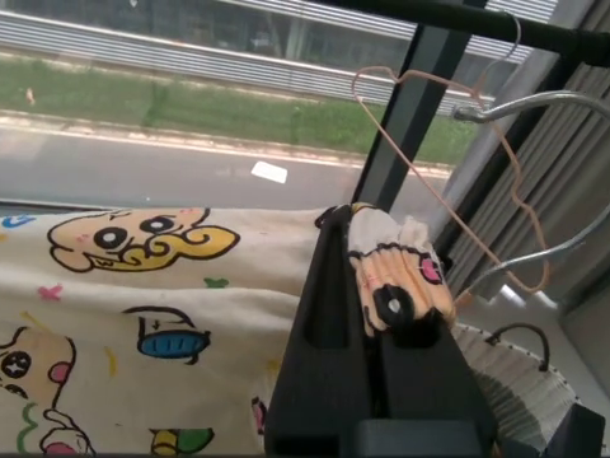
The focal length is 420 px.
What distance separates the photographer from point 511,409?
107.0cm

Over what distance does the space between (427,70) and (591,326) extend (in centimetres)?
123.2

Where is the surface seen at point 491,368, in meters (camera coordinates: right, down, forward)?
(0.484, 0.362, 1.052)

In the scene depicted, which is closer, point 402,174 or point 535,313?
point 402,174

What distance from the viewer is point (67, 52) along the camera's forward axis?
43.61 inches

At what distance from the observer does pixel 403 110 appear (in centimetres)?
129.9

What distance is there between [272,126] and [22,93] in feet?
2.316

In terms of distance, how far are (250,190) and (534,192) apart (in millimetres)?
953

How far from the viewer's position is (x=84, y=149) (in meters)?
1.309

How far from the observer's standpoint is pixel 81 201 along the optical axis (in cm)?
143.5

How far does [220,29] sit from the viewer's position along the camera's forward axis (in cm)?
111.7

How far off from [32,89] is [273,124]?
0.680m

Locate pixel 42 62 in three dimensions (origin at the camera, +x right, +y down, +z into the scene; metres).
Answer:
(-0.700, -0.444, 1.118)

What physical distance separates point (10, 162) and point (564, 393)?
5.489 ft

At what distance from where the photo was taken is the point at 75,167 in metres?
1.346

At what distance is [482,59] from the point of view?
1190 mm

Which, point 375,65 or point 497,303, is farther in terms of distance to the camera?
point 497,303

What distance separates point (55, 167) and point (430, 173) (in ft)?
4.102

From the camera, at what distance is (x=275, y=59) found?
1.190 metres

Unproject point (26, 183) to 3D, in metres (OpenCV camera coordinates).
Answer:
(-0.906, -0.147, 1.362)

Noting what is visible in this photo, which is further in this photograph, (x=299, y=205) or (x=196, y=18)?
(x=299, y=205)
